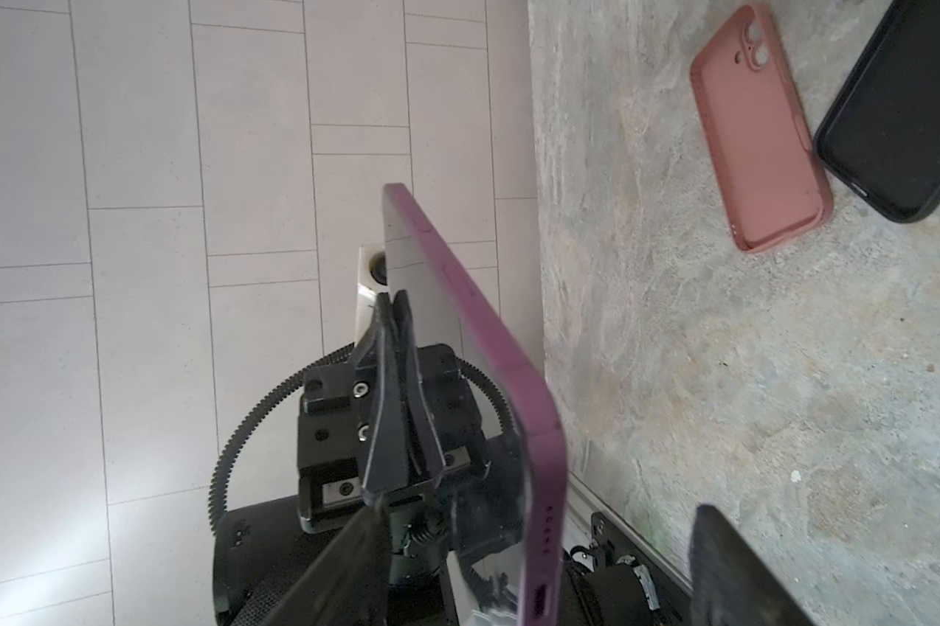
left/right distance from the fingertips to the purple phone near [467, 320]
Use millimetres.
11 millimetres to the left
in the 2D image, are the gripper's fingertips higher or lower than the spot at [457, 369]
Lower
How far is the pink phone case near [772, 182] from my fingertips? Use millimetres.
Roughly 304 millimetres
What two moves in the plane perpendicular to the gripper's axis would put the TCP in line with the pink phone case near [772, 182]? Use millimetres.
167 millimetres to the right, then 23 millimetres down
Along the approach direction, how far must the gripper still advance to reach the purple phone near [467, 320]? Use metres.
Roughly 0.025 metres
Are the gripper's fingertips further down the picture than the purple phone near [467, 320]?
Yes
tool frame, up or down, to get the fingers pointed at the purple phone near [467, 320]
Up
